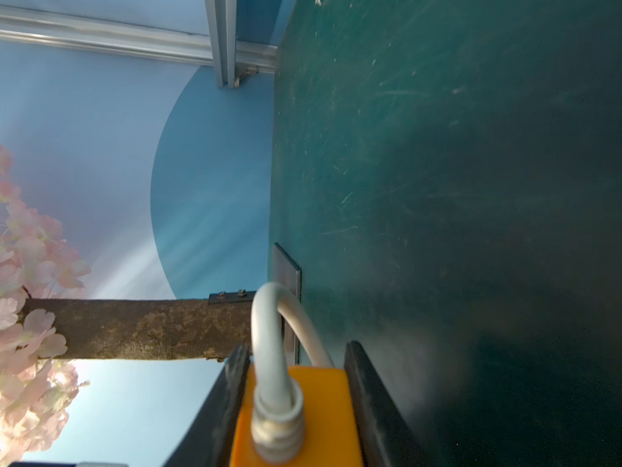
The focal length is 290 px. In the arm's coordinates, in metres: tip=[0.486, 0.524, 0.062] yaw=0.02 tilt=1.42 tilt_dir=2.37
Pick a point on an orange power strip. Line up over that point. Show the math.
Orange power strip: at (328, 410)
Going straight down, the gripper lands at: (409, 362)
Error right in the image ~ 0.023 m (measured parallel to the ground, though from here the point appears left of the landing spot)
Error up in the image ~ -0.006 m
Image right, in the arm's axes = (cos(yaw), sin(yaw)) = (cos(0.02), sin(0.02)) = (1.000, 0.020)
Image up, in the arm's axes = (-sin(yaw), cos(yaw)) = (-0.020, 1.000)
Move = error right * image right + error up * image up = 0.023 * (1.000, 0.020) + (-0.006) * (-0.020, 1.000) = (0.023, -0.006) m
New position = tip + move = (0.486, 0.524) + (0.023, -0.006) = (0.509, 0.518) m
Length of the move = sqrt(0.023**2 + (-0.006)**2) = 0.024 m
Lined up to begin with (within 0.02 m)? 0.024 >= 0.02, so no
